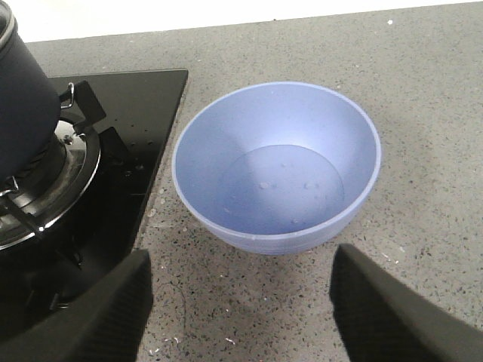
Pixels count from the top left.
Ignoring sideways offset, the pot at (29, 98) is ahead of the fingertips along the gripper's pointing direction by 19.3 centimeters.
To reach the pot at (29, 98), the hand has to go left.
